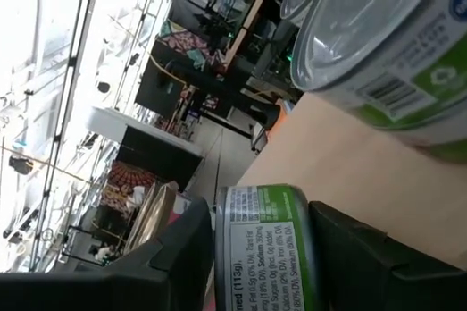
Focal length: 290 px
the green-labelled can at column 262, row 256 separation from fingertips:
2.7 cm
